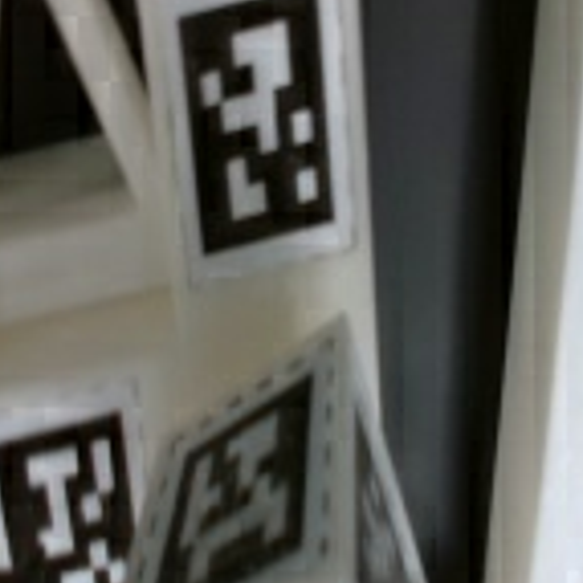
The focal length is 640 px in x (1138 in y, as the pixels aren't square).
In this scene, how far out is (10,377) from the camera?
10.2cm

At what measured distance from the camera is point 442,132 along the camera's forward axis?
0.200m

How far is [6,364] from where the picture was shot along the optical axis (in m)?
0.103

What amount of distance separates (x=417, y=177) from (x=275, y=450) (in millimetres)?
131

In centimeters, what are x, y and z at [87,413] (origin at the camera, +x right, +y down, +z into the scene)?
(-3.2, 1.1, 10.2)

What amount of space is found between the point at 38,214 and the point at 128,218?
16 millimetres

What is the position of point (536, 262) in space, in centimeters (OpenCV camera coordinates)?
(7.4, -0.5, 19.7)

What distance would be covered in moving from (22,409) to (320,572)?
5.8cm

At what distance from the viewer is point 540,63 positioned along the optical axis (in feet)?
0.641

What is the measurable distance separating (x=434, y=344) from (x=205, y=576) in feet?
0.493

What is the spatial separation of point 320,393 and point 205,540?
0.059 ft

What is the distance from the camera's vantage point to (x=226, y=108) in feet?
0.309

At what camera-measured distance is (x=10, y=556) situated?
0.106 meters

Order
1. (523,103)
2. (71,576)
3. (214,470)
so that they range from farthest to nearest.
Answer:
1. (523,103)
2. (71,576)
3. (214,470)

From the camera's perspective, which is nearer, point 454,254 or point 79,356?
point 79,356

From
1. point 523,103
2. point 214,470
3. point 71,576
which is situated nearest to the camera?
point 214,470

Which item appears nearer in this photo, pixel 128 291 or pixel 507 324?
pixel 128 291

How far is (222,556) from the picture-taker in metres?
0.076

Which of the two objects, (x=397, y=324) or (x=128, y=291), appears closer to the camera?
(x=128, y=291)

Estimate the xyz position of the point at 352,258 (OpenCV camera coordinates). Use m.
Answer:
(0.010, -0.003, 0.100)

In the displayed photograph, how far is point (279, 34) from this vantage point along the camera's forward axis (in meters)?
0.093

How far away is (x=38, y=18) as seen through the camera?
0.177 metres

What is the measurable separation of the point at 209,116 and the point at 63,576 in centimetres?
5.1
